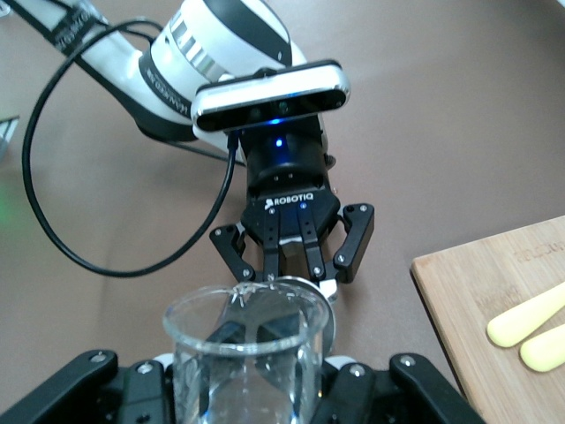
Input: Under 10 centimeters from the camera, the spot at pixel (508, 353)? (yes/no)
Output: No
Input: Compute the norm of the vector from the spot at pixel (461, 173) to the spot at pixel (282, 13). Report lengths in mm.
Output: I'd say 469 millimeters.
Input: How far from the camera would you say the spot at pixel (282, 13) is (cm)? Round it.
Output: It's roughly 64 centimeters from the lens.
